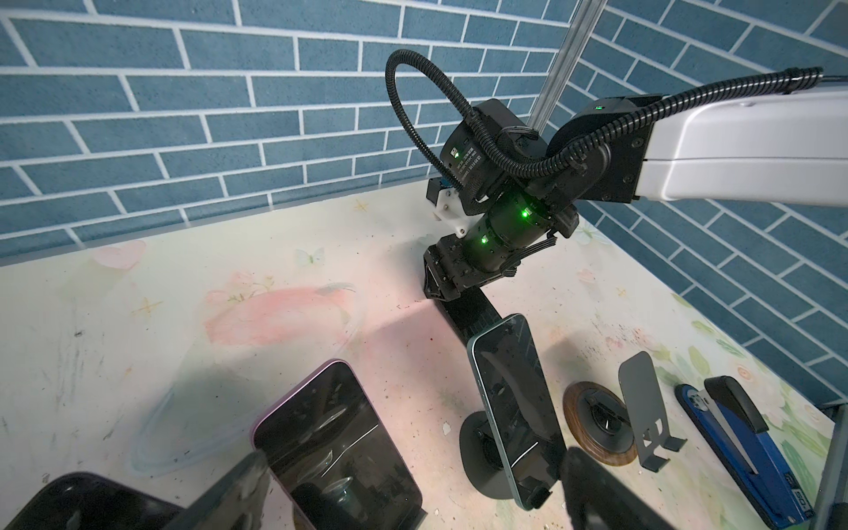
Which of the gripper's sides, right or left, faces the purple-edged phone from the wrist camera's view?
Left
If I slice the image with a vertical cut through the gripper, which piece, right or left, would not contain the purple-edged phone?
Right
